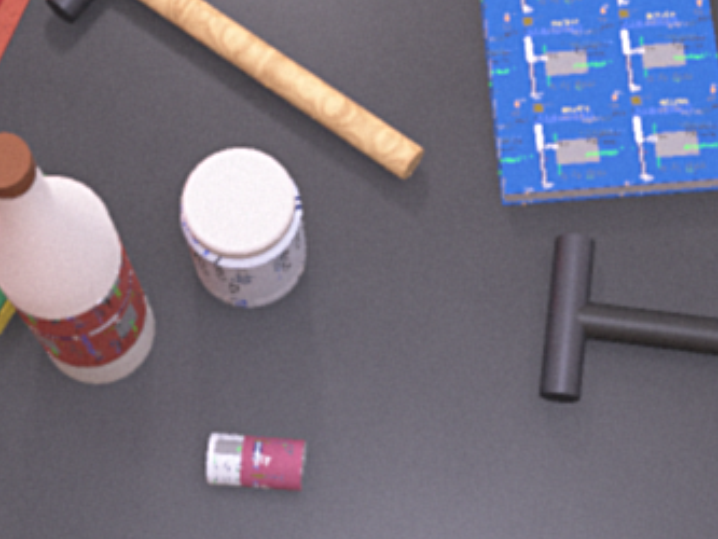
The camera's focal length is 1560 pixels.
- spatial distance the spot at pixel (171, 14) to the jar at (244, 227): 22.6 cm
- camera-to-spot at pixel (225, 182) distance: 98.4 cm
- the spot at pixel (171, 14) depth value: 112.2 cm
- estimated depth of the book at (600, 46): 110.8 cm
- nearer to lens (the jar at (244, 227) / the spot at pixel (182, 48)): the jar at (244, 227)
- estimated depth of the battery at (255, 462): 100.2 cm
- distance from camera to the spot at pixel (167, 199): 109.7 cm
